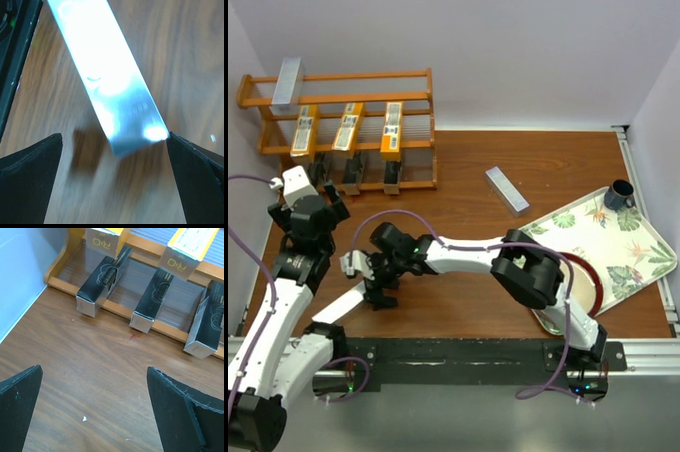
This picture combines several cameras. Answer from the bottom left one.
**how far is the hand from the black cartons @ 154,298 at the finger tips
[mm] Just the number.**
256

